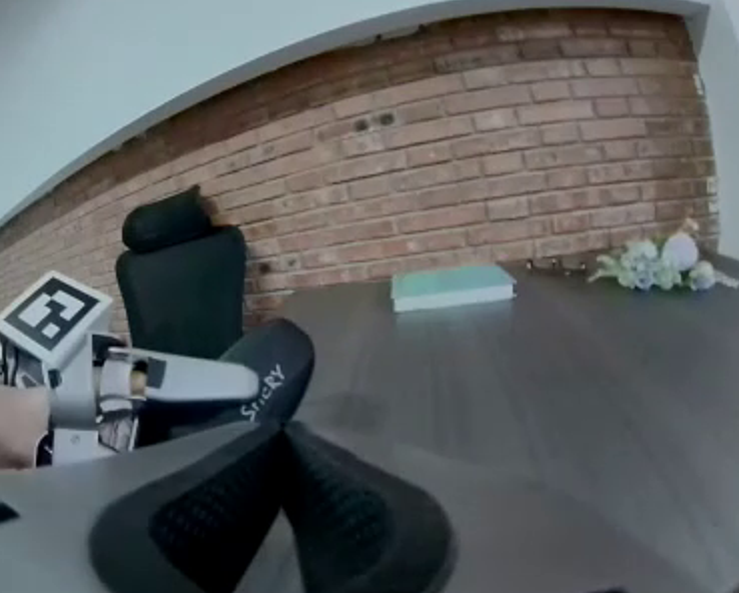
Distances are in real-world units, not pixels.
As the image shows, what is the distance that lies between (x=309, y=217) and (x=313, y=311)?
31.3 cm

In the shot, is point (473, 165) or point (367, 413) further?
point (473, 165)

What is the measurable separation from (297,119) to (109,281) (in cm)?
110.1

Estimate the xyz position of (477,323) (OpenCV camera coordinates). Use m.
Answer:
(0.190, 0.048, 0.540)

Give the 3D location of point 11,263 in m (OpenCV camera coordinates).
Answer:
(-2.376, -0.170, 1.120)

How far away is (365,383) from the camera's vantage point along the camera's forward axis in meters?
0.415

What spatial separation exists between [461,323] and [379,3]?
744 mm

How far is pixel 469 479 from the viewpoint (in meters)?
0.256

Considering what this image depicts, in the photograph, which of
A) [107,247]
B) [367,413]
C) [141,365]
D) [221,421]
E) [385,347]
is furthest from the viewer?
[107,247]

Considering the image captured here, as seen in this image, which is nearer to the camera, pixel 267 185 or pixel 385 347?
pixel 385 347

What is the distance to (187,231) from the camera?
30.50 inches

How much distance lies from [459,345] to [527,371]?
11.5cm

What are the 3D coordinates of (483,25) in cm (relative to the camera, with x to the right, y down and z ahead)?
(35.8, -71.3, 64.9)

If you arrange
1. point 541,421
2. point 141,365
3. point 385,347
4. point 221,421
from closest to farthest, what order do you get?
point 141,365 < point 221,421 < point 541,421 < point 385,347

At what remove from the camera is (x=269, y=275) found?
92.7cm

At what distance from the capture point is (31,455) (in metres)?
0.094

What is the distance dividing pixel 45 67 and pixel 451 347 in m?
1.833

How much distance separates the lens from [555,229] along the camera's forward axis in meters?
0.805

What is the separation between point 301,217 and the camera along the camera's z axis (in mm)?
860

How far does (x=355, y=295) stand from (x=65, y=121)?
1.325 m

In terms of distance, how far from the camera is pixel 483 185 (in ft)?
2.592

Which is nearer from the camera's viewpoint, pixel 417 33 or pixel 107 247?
pixel 417 33

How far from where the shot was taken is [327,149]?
79.2 centimetres
